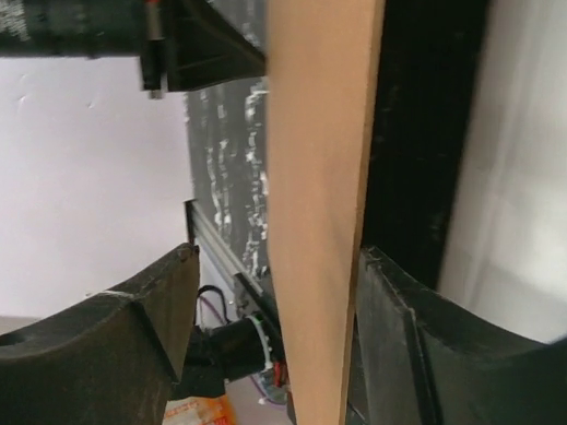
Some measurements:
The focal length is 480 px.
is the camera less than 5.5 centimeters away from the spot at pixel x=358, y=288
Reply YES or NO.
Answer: NO.
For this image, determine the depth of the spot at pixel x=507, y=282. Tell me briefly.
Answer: 19.2 centimeters, roughly.
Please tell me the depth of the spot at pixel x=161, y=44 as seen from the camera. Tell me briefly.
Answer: Estimated at 32.9 centimeters.
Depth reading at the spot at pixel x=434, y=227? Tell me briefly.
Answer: Looks like 25.1 centimeters.
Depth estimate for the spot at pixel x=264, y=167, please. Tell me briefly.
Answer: Its depth is about 45.5 centimeters.
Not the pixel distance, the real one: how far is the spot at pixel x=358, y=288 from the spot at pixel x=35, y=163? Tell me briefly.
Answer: Roughly 63.4 centimeters in a straight line.
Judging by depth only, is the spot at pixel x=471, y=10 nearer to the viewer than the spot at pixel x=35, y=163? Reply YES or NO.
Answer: YES.
